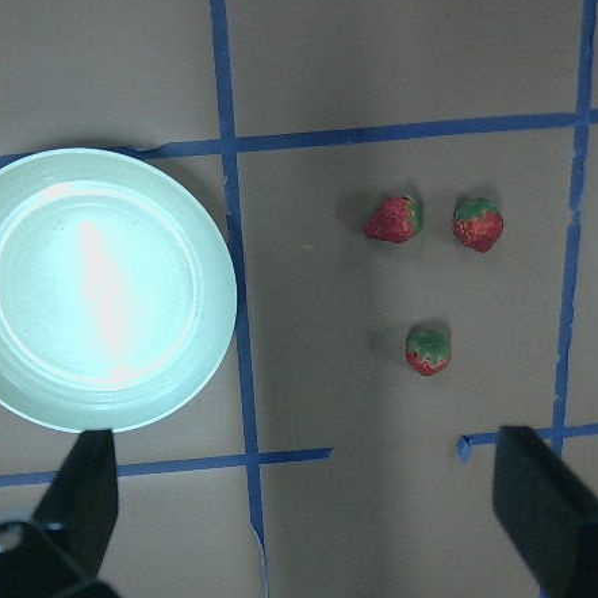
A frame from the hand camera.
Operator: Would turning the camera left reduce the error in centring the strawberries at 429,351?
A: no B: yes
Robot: A
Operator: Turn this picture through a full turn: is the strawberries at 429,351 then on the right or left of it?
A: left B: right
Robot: B
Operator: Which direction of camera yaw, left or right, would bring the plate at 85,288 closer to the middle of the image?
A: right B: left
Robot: B
